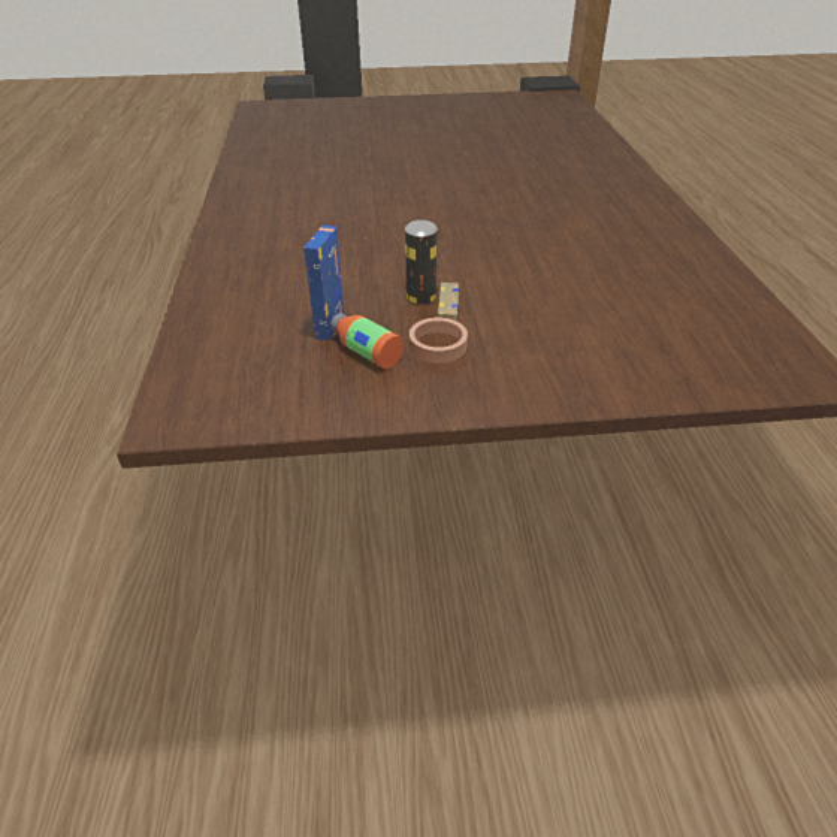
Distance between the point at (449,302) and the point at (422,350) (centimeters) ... 14
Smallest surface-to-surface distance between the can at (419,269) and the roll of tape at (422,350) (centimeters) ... 8
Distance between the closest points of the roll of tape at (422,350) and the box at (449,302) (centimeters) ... 2
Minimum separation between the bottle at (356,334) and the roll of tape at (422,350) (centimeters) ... 2
